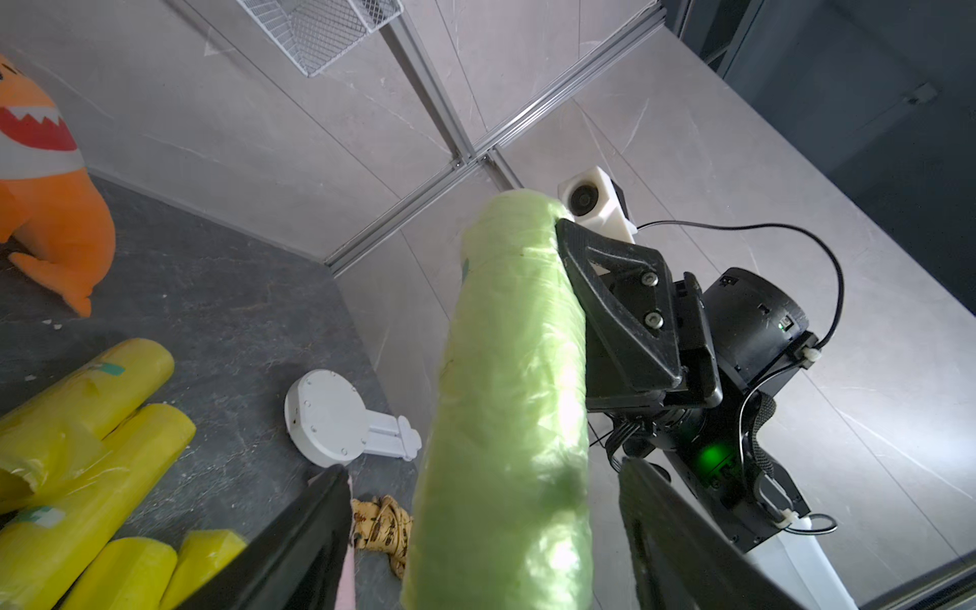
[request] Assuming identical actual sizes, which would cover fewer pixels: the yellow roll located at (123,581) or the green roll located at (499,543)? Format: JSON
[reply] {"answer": "the yellow roll"}
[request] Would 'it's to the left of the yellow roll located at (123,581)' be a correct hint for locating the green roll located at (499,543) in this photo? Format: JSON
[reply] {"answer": "no"}
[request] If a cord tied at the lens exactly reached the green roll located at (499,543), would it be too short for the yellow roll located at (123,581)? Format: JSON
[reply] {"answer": "yes"}
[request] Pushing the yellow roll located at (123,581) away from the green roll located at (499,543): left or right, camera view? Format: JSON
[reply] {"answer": "left"}
